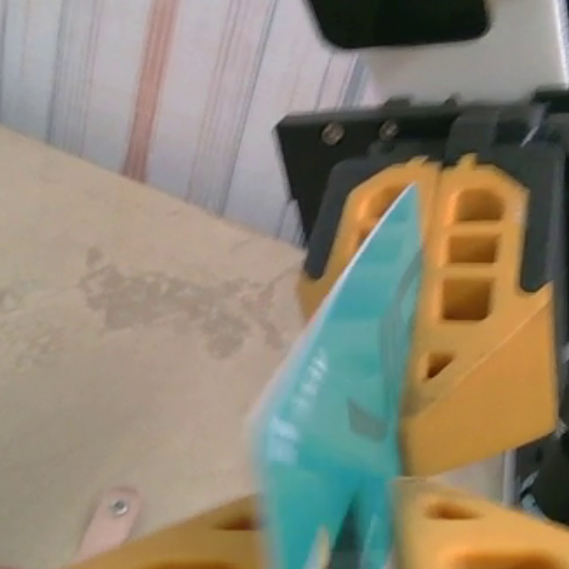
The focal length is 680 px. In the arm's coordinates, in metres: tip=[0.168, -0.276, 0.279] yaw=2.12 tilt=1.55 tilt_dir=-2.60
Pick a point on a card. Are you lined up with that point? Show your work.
Card: at (343, 423)
Spot straight below the gripper: below the picture
Gap right in the picture ≈ -0.005 m
Gap up in the picture ≈ -0.003 m
Picture right, in the arm's axes = (cos(yaw), sin(yaw)) = (cos(2.12), sin(2.12)) = (-0.522, 0.853)
Picture up, in the arm's axes = (-sin(yaw), cos(yaw)) = (-0.853, -0.522)
Move = gap right × picture right + gap up × picture up = -0.005 × (-0.522, 0.853) + (-0.003) × (-0.853, -0.522) = (0.005, -0.003) m
Goal = tip + move = (0.168, -0.276) + (0.005, -0.003) = (0.173, -0.279) m
Length of the move = √(0.005² + (-0.003)²) = 0.006 m
Lined up (within 0.02 m)? 0.006 < 0.02, so yes
